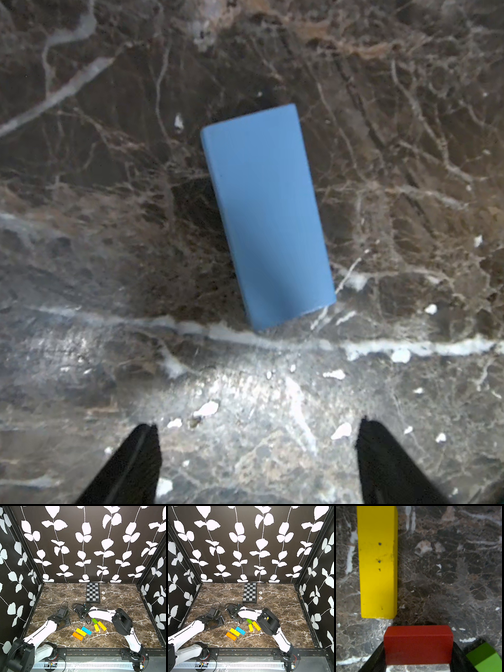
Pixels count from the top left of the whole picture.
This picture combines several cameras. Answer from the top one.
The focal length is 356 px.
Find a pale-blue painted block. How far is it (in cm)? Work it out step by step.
Position in the image: (267, 214)
Endpoints: (246, 115), (298, 317)
Size in the image = √((298 − 246)² + (317 − 115)²) = 209 px
Actual size ≈ 6.0 cm
Depth = focal length × actual size / size in the image = 356 × 6.0 / 209 = 10.2 cm
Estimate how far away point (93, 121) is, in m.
0.11
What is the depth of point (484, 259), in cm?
14.1
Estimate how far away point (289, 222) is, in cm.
11.0
